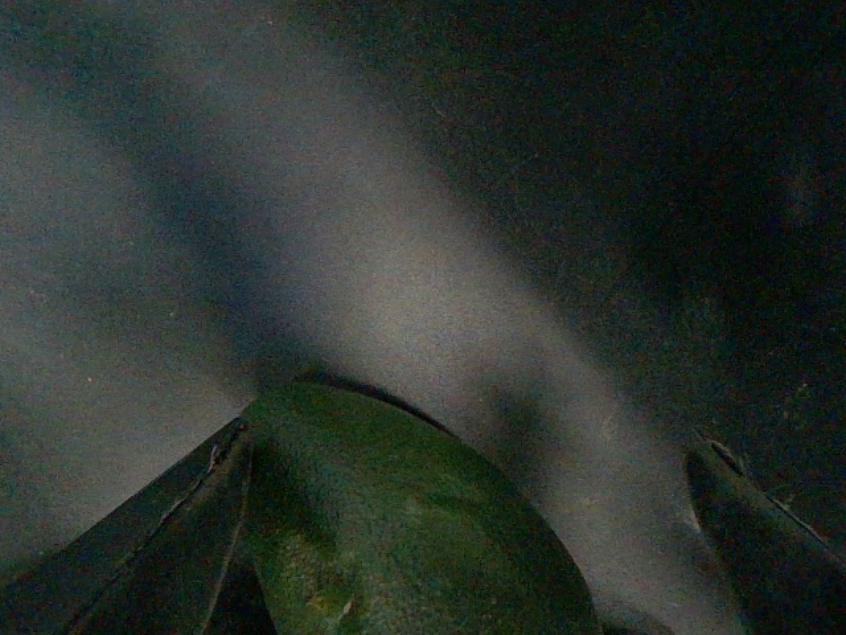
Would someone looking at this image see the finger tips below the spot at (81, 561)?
no
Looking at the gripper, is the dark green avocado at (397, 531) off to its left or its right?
left
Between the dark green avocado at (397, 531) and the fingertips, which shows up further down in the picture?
the dark green avocado at (397, 531)
